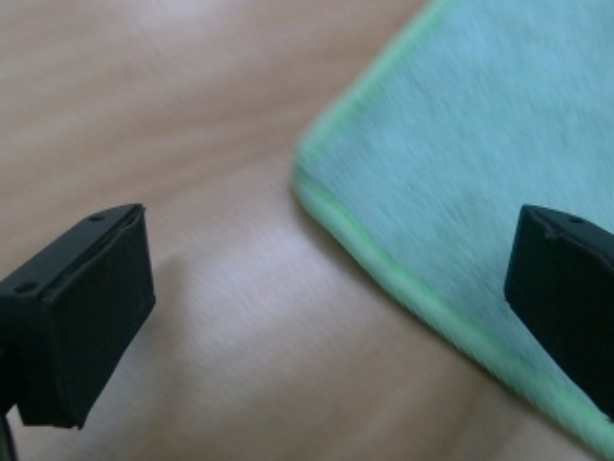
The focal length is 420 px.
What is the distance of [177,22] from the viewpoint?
141 millimetres

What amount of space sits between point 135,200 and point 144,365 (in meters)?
0.045

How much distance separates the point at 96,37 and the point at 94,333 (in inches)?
4.31

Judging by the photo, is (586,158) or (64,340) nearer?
(64,340)

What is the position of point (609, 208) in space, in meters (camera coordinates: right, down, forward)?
(0.091, -0.007, 0.125)

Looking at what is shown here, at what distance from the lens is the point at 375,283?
0.367 feet

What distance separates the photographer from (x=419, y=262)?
115 mm

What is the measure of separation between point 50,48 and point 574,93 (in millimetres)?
175

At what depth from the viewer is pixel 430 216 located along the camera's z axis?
0.395ft

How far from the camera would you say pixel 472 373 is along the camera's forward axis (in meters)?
0.105

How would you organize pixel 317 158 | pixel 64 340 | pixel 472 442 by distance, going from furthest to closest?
pixel 317 158 → pixel 472 442 → pixel 64 340

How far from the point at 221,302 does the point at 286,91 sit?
70mm

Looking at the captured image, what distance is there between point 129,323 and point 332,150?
0.075 m

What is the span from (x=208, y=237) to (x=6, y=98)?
0.078 metres

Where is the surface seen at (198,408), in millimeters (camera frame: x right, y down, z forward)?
(-26, 42, 98)

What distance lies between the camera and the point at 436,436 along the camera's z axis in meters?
0.099

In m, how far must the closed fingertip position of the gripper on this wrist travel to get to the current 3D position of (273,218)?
0.016

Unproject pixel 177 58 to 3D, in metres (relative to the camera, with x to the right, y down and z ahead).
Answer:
(-0.042, -0.056, 0.135)

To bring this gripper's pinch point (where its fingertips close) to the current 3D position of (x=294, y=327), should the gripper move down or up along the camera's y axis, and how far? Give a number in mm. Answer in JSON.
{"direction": "down", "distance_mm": 29}

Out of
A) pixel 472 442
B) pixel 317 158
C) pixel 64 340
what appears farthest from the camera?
pixel 317 158

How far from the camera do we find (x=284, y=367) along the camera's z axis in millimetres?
103

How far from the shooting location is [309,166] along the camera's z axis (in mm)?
124

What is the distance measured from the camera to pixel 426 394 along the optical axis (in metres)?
0.102

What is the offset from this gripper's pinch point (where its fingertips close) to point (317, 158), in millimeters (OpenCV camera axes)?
(-1, -17, 17)

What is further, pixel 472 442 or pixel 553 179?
pixel 553 179

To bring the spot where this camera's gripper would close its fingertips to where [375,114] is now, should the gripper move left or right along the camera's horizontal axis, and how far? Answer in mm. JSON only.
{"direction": "right", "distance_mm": 18}
